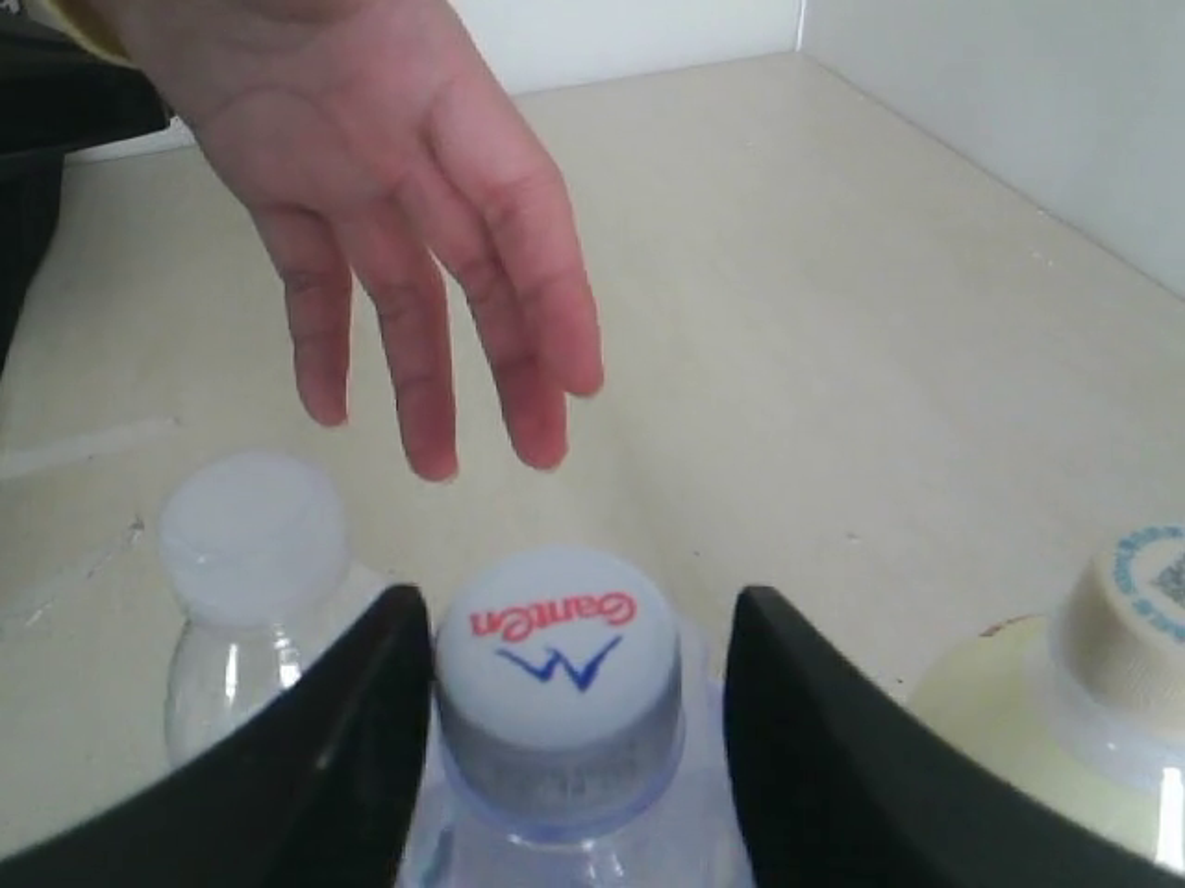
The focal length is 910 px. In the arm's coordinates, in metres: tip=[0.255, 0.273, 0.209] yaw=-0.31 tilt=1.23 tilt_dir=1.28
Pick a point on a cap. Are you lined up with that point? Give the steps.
Cap: pixel (558, 676)
Going straight down, the gripper lands at: (585, 649)
Gap right in the image ≈ -0.003 m
Gap up in the image ≈ -0.006 m
Image right, in the arm's axes = (cos(yaw), sin(yaw)) = (cos(-0.31), sin(-0.31)) = (0.952, -0.305)
Image up, in the arm's axes = (-sin(yaw), cos(yaw)) = (0.305, 0.952)
Move = gap right × image right + gap up × image up = -0.003 × (0.952, -0.305) + (-0.006) × (0.305, 0.952) = (-0.005, -0.005) m
New position = tip + move = (0.255, 0.273) + (-0.005, -0.005) = (0.250, 0.268) m
Distance to move = √((-0.005)² + (-0.005)²) = 0.007 m
Lined up (within 0.02 m)? 0.007 < 0.02, so yes
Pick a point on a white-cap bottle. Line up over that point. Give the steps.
White-cap bottle: pixel (250, 537)
Going straight down, the gripper lands at: (585, 649)
Gap right in the image ≈ -0.062 m
Gap up in the image ≈ 0.041 m
Image right, in the arm's axes = (cos(yaw), sin(yaw)) = (cos(-0.31), sin(-0.31)) = (0.952, -0.305)
Image up, in the arm's axes = (-sin(yaw), cos(yaw)) = (0.305, 0.952)
Move = gap right × image right + gap up × image up = -0.062 × (0.952, -0.305) + 0.041 × (0.305, 0.952) = (-0.047, 0.058) m
New position = tip + move = (0.255, 0.273) + (-0.047, 0.058) = (0.208, 0.331) m
Distance to move = √((-0.047)² + 0.058²) = 0.075 m
Lined up before moving (within 0.02 m)? 0.075 ≥ 0.02, so no
